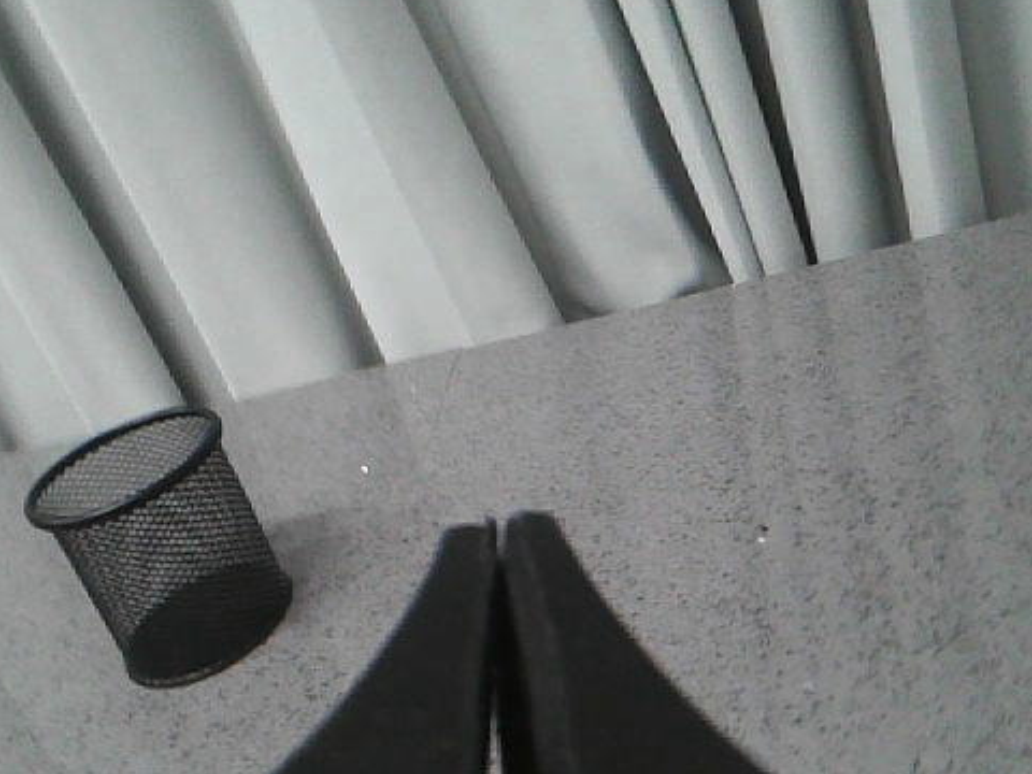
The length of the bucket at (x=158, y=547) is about 0.124 m.
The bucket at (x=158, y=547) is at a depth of 0.447 m.
